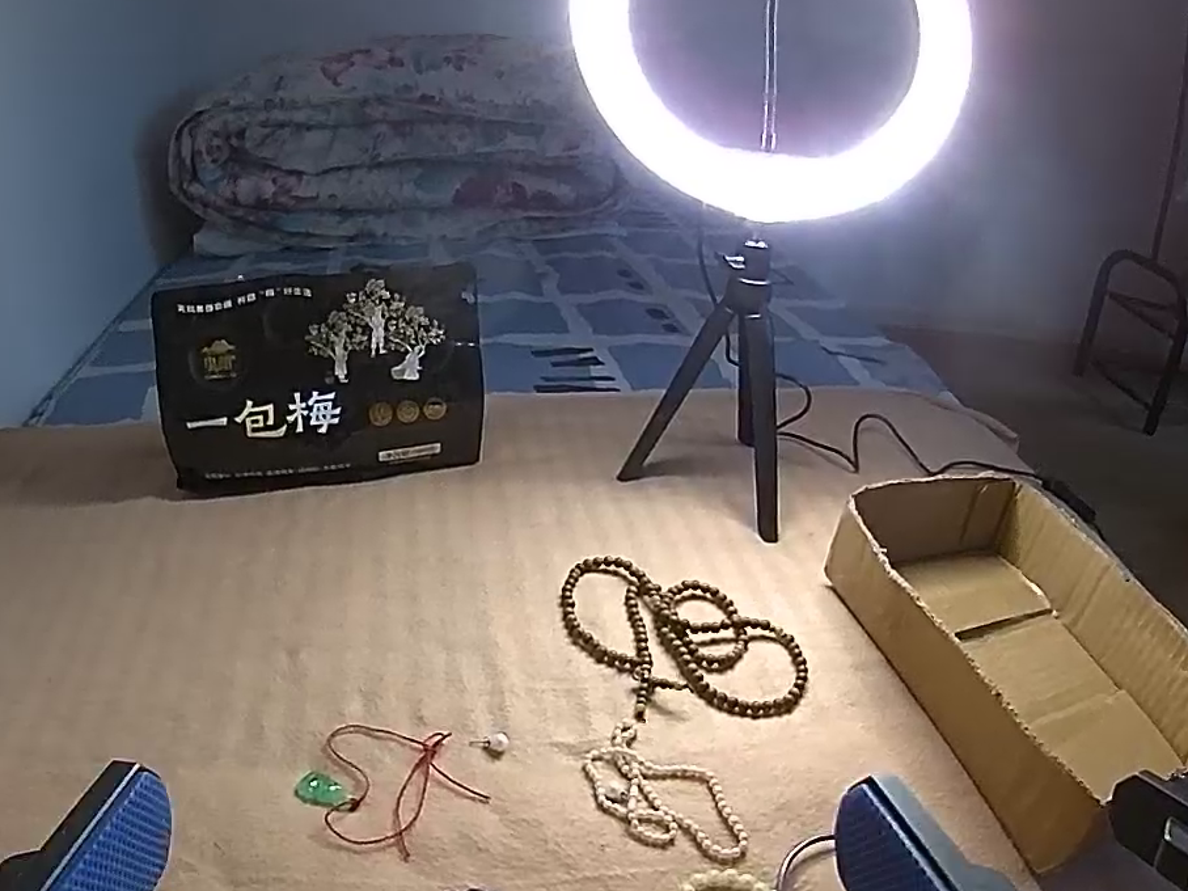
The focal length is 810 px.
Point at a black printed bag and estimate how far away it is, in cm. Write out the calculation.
Pixel: (318, 381)
Edges: (157, 394), (481, 358)
Span in pixels = √((481 − 157)² + (394 − 358)²) = 326 px
True span ≈ 23.7 cm
Distance = focal length × true span / span in pixels = 810 × 23.7 / 326 = 58.9 cm
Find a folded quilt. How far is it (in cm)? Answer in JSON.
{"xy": [388, 146], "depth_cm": 110.6}
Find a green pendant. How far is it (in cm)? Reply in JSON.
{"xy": [321, 789], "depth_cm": 36.9}
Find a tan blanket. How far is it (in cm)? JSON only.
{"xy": [126, 637], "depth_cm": 45.0}
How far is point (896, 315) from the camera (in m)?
1.841
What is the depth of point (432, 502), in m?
0.576
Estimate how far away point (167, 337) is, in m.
0.521
